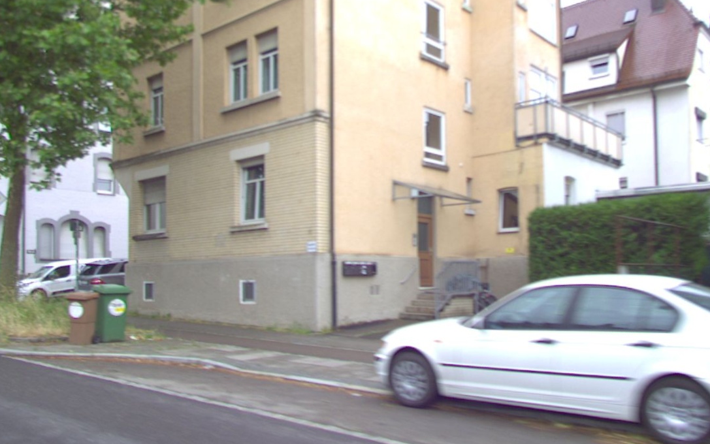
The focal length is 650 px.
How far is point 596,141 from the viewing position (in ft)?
73.0

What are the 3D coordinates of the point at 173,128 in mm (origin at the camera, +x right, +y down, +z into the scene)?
(-5600, -2796, 20302)

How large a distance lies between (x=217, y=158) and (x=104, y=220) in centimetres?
1897

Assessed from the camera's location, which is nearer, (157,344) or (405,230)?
(157,344)

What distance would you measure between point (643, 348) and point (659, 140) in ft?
86.3

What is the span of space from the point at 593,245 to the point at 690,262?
7.54 ft

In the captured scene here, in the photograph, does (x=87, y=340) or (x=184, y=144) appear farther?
(x=184, y=144)

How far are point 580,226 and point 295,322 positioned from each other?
25.2 feet

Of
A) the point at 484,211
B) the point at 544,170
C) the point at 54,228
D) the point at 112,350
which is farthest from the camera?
the point at 54,228

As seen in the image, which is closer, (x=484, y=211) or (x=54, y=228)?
(x=484, y=211)

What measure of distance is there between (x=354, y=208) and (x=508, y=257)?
6010 mm

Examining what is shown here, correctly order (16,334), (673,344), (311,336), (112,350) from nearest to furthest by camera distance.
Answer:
(673,344) → (112,350) → (16,334) → (311,336)

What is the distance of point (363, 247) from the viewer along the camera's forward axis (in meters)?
16.9

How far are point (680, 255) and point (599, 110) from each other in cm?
1709

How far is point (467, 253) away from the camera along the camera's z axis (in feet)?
68.1

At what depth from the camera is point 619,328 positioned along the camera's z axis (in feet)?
19.0

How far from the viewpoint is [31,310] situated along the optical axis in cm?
1257

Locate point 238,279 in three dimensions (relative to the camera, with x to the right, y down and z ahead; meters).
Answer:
(-3.12, 1.51, 17.53)

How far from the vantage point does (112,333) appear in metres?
12.1

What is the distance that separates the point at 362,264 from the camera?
16.6 metres

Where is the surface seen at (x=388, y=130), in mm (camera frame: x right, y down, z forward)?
(943, -2426, 18075)

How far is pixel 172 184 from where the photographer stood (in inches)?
788

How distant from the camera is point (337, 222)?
1626 cm
